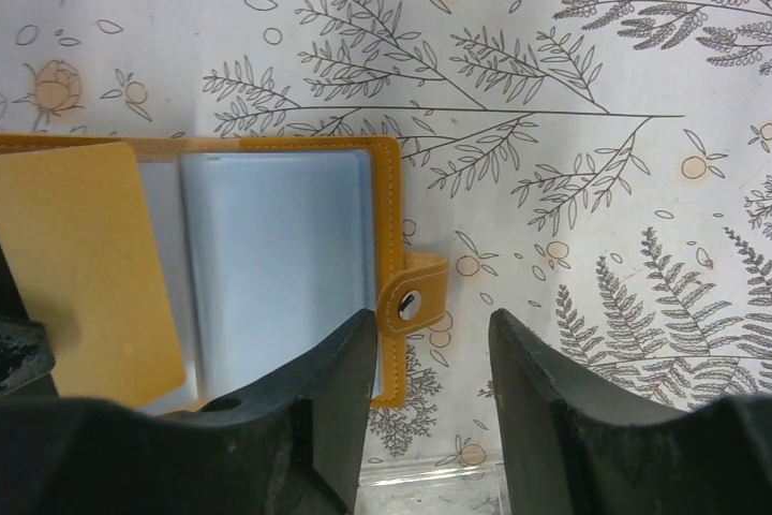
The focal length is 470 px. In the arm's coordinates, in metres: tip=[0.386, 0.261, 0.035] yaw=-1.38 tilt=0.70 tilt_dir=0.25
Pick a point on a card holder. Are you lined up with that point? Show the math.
Card holder: at (77, 163)
Spot straight below the gripper: (436, 299)
Error right in the picture ≈ -0.098 m
Error up in the picture ≈ 0.050 m
Picture right, in the arm's axes = (cos(yaw), sin(yaw)) = (cos(-1.38), sin(-1.38)) = (0.190, -0.982)
Picture up, in the arm's axes = (-sin(yaw), cos(yaw)) = (0.982, 0.190)
Move = error right * picture right + error up * picture up = -0.098 * (0.190, -0.982) + 0.050 * (0.982, 0.190) = (0.030, 0.106) m
New position = tip + move = (0.386, 0.261) + (0.030, 0.106) = (0.416, 0.367) m
Length of the move = sqrt(0.030^2 + 0.106^2) = 0.110 m
Lined up (within 0.02 m)? 0.110 >= 0.02, so no
